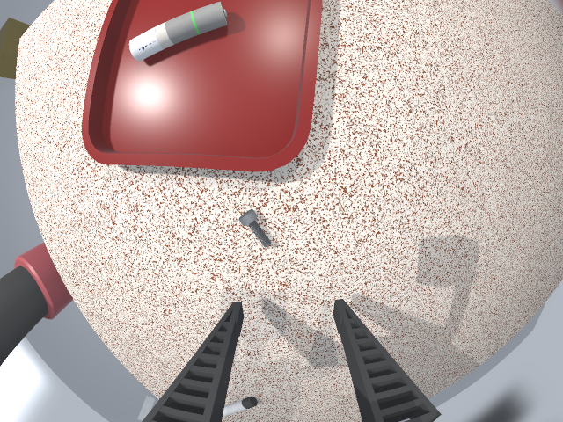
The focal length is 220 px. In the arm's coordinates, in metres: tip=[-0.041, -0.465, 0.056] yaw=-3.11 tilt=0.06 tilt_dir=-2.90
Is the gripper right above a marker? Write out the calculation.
Marker: at (239, 405)
Spot straight below the gripper: (285, 288)
Offset right in the picture ≈ -0.060 m
Offset up in the picture ≈ -0.177 m
Picture right, in the arm's axes = (cos(yaw), sin(yaw)) = (cos(-3.11), sin(-3.11)) = (-1.000, -0.032)
Picture up, in the arm's axes = (-sin(yaw), cos(yaw)) = (0.032, -1.000)
Move = offset right × picture right + offset up × picture up = -0.060 × (-1.000, -0.032) + (-0.177) × (0.032, -1.000) = (0.054, 0.179) m
Target = tip + move = (-0.041, -0.465) + (0.054, 0.179) = (0.013, -0.286) m
Distance to move = √(0.054² + 0.179²) = 0.187 m
Lined up (within 0.02 m)? 0.187 ≥ 0.02, so no
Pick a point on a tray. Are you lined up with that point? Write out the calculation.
Tray: at (204, 87)
Spot straight below the gripper: (285, 288)
Offset right in the picture ≈ -0.048 m
Offset up in the picture ≈ 0.146 m
Picture right, in the arm's axes = (cos(yaw), sin(yaw)) = (cos(-3.11), sin(-3.11)) = (-1.000, -0.032)
Picture up, in the arm's axes = (-sin(yaw), cos(yaw)) = (0.032, -1.000)
Move = offset right × picture right + offset up × picture up = -0.048 × (-1.000, -0.032) + 0.146 × (0.032, -1.000) = (0.053, -0.144) m
Target = tip + move = (-0.041, -0.465) + (0.053, -0.144) = (0.012, -0.609) m
Distance to move = √(0.053² + (-0.144)²) = 0.153 m
Lined up (within 0.02 m)? 0.153 ≥ 0.02, so no
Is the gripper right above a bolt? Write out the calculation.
Bolt: at (254, 226)
Spot straight below the gripper: (285, 288)
Offset right in the picture ≈ -0.019 m
Offset up in the picture ≈ 0.055 m
Picture right, in the arm's axes = (cos(yaw), sin(yaw)) = (cos(-3.11), sin(-3.11)) = (-1.000, -0.032)
Picture up, in the arm's axes = (-sin(yaw), cos(yaw)) = (0.032, -1.000)
Move = offset right × picture right + offset up × picture up = -0.019 × (-1.000, -0.032) + 0.055 × (0.032, -1.000) = (0.021, -0.054) m
Target = tip + move = (-0.041, -0.465) + (0.021, -0.054) = (-0.020, -0.519) m
Distance to move = √(0.021² + (-0.054)²) = 0.058 m
Lined up (within 0.02 m)? 0.058 ≥ 0.02, so no
